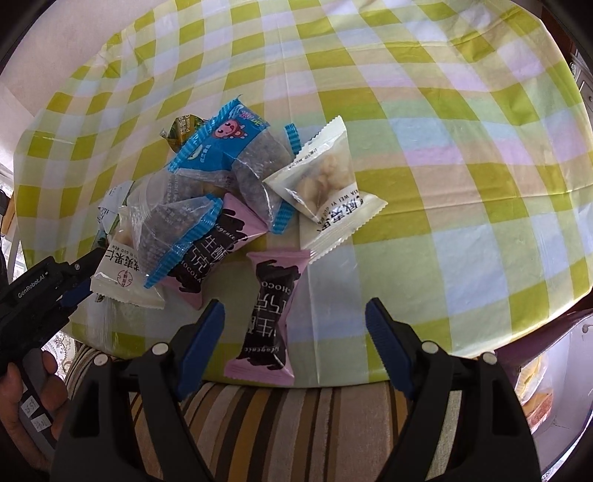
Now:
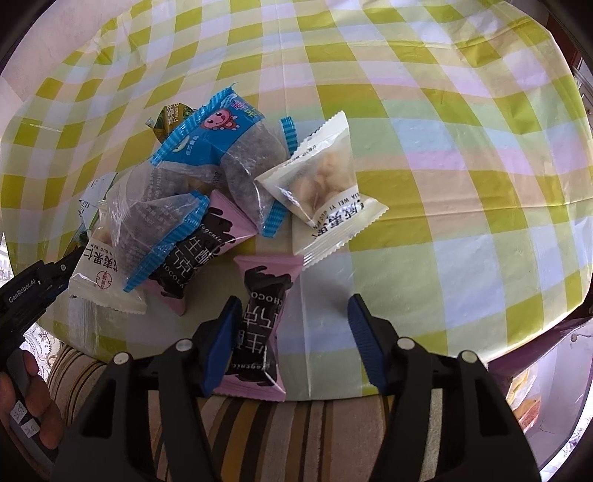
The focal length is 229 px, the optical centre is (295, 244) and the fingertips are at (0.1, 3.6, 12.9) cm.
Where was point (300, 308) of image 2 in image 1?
[309, 298]
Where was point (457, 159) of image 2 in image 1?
[454, 154]
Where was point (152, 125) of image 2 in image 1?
[165, 136]
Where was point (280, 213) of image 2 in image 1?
[287, 212]
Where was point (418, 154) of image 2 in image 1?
[416, 151]
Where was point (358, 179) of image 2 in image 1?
[358, 177]
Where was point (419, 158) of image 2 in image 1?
[416, 155]
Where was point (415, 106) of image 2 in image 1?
[412, 105]
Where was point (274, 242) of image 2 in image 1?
[283, 238]
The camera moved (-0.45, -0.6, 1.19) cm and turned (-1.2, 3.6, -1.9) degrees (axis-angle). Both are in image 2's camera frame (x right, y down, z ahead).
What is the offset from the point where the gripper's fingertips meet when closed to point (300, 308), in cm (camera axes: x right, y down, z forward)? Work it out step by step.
In image 1: (309, 298)
Lens distortion: small
With the camera's turn undone = (309, 298) rotated by (1.2, -3.6, 1.9) degrees = (293, 293)
Disparity in y = 293 - 308 = -15 px
Pixels from centre = 293 - 244 = 49 px
Depth = (focal length · move down - pixels from centre · move ahead) / disparity = (229 · (-0.6) - 49 · 1.19) / (-15) = (-137.4 - 58.31) / (-15) = -195.71 / (-15) = 13.0 cm
Right of the camera ≈ 0.3 cm
Down from the camera ≈ 3.8 cm
Offset = (right, down, depth) - fingertips = (0.3, 3.8, 13.0) - (0.1, 3.6, 12.9) = (0.2, 0.2, 0.1) cm
If I closed now, would that point be between the fingertips? yes
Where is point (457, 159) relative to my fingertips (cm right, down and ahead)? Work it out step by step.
In image 1: (454, 154)
Lens distortion: large, but it mostly cancels out here
With the camera's turn undone = (454, 154) rotated by (1.2, -3.6, 1.9) degrees = (438, 157)
Disparity in x = 438 - 457 = -19 px
Pixels from centre = 438 - 295 = 143 px
Depth = (focal length · move right - pixels from centre · move ahead) / disparity = (229 · (-0.45) - 143 · 1.19) / (-19) = (-103.05 - 170.17) / (-19) = -273.22 / (-19) = 14.4 cm
Right of the camera ≈ 13.3 cm
Down from the camera ≈ -7.0 cm
Offset = (right, down, depth) - fingertips = (13.3, -7.0, 14.4) - (0.1, 3.6, 12.9) = (13.2, -10.6, 1.5) cm
If I closed now, would that point be between the fingertips? no
